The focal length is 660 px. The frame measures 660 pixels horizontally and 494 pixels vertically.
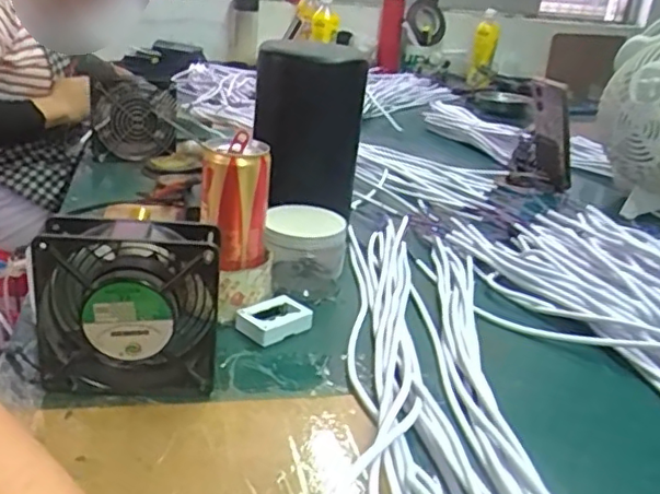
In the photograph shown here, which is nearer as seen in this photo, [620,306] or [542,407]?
[542,407]

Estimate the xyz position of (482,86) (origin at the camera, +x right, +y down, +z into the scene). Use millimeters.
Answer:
(366, -387, 1607)

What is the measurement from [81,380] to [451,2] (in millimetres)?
1691

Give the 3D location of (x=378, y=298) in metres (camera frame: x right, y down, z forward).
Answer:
(0.045, 0.049, 0.628)

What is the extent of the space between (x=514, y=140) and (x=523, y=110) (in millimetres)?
398

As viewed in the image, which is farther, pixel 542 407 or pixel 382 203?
pixel 382 203

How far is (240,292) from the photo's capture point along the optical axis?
565mm

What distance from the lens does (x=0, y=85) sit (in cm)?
112.1

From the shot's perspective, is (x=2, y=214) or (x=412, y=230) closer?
(x=412, y=230)

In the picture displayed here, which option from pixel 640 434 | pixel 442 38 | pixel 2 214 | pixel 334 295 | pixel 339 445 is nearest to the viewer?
pixel 339 445

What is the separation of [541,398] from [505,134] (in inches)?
26.11

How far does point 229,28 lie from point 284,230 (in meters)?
1.351

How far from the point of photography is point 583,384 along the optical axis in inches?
21.71

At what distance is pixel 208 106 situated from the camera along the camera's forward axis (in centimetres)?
130.0

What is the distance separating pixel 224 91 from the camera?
137.3 centimetres

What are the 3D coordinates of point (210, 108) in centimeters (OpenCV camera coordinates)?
(-23.5, -27.2, 129.2)

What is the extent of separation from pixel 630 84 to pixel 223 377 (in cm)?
65.9

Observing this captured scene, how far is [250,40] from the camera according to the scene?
1788mm

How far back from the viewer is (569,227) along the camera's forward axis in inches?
29.44

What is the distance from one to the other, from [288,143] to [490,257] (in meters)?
0.254

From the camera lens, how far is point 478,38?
1737 millimetres

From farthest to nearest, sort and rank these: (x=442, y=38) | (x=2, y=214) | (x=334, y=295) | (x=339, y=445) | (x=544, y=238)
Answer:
(x=442, y=38), (x=2, y=214), (x=544, y=238), (x=334, y=295), (x=339, y=445)

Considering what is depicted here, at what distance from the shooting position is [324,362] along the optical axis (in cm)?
53.0
